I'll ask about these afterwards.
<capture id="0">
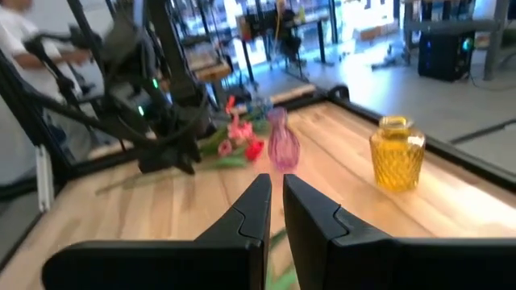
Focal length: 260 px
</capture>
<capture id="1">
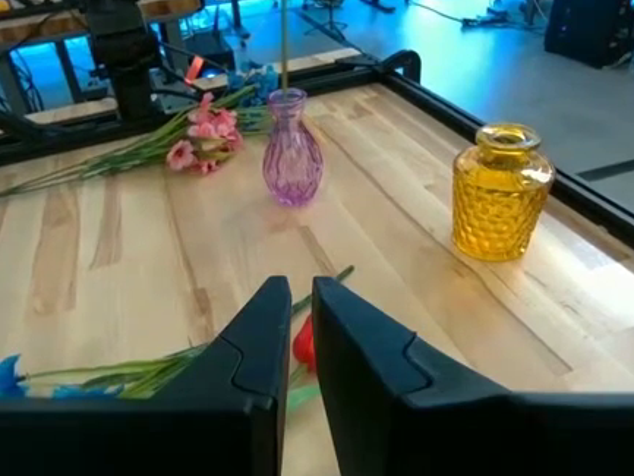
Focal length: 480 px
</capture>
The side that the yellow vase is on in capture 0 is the right.
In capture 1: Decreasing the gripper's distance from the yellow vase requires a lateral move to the right.
